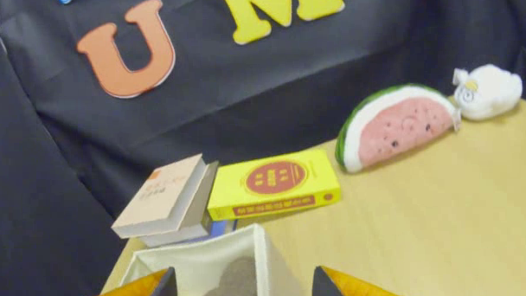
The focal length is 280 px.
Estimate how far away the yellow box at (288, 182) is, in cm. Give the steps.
Physical span ≈ 26.8 cm
Opposite edges: (210, 197), (334, 174)
Span in the image = sqrt((334 - 210)^2 + (197 - 174)^2) = 126 px
Distance from the camera = focal length * physical span / span in the image = 280 * 26.8 / 126 = 59.6 cm
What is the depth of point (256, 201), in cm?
53.6
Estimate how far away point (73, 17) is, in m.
0.719
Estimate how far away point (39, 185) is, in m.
0.780
